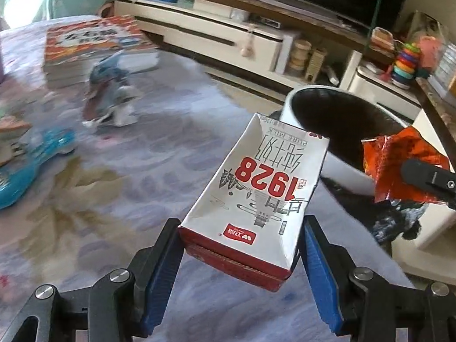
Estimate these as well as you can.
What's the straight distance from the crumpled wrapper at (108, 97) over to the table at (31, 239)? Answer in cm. That's roughly 15.0cm.
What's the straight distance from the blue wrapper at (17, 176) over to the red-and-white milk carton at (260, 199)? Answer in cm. That's roughly 18.8cm.
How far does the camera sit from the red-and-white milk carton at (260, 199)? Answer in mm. The depth is 118mm.
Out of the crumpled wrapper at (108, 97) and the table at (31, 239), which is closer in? It's the table.
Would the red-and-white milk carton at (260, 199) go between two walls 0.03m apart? nope
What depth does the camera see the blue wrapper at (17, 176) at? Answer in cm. 15.9cm.
